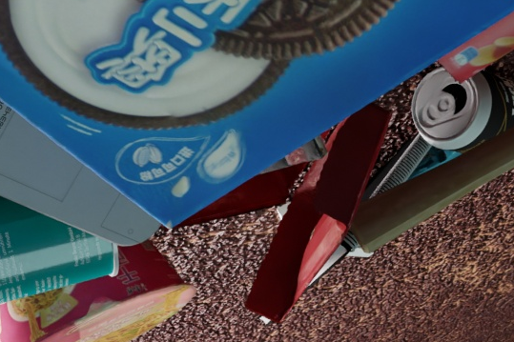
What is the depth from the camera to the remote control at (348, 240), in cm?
89.9
